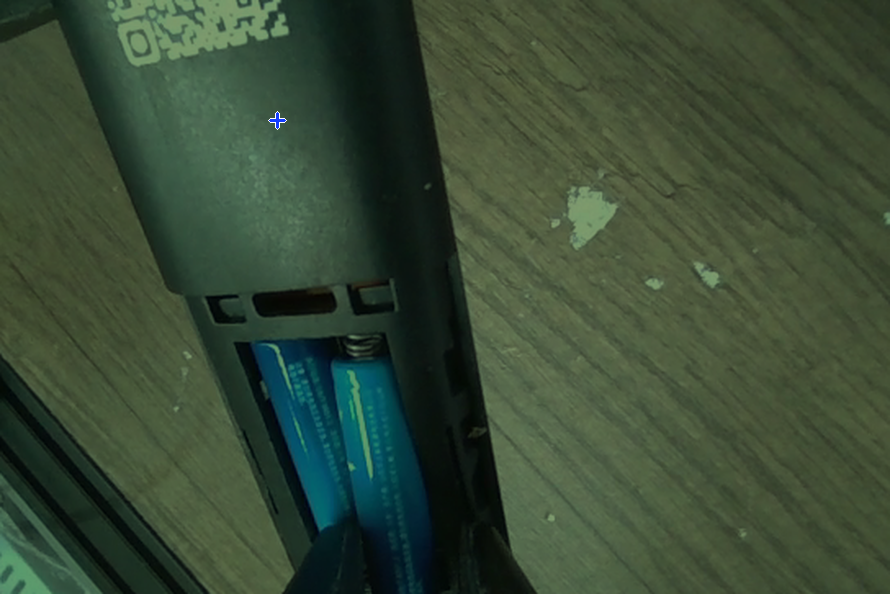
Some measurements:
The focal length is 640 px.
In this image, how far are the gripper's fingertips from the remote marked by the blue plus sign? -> Roughly 0.066 metres.
